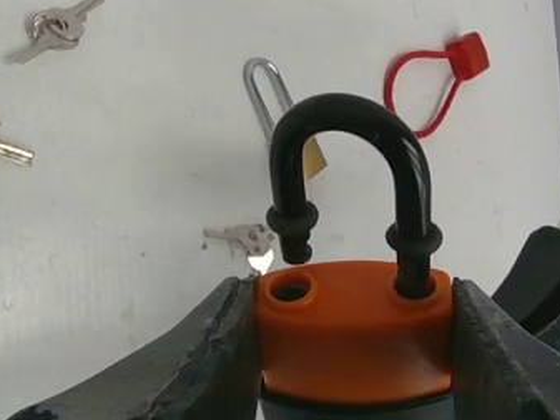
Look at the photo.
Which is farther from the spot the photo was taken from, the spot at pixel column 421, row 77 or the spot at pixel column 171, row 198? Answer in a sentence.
As for the spot at pixel column 421, row 77 and the spot at pixel column 171, row 198, the farther away is the spot at pixel column 421, row 77.
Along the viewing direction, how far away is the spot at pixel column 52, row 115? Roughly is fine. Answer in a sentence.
The distance from the camera to the spot at pixel column 52, row 115 comes out to 288 mm.
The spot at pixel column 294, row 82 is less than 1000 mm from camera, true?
Yes.
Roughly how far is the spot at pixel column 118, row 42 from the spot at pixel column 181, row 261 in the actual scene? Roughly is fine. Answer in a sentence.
The spot at pixel column 118, row 42 and the spot at pixel column 181, row 261 sit about 107 mm from each other.
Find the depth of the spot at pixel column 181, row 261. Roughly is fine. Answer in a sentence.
The z-distance from the camera to the spot at pixel column 181, row 261 is 325 mm.
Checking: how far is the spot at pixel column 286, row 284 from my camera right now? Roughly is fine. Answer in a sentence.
The camera depth at the spot at pixel column 286, row 284 is 140 mm.
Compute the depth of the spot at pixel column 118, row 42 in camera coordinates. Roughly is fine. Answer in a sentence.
The camera sees the spot at pixel column 118, row 42 at a depth of 314 mm.
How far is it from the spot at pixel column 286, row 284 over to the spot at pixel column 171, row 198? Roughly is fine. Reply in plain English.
Straight-line distance, the spot at pixel column 286, row 284 to the spot at pixel column 171, row 198: 194 mm.
